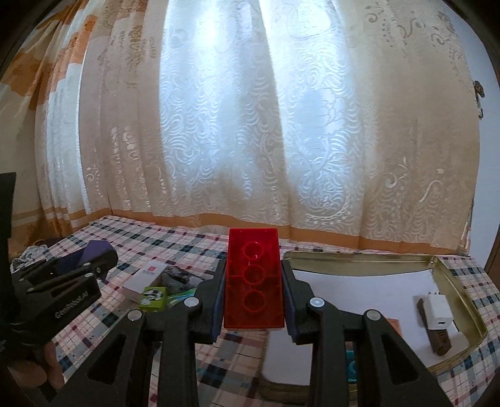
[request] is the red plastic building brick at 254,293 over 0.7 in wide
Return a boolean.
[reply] True
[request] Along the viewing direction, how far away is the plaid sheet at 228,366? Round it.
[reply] 6 in.
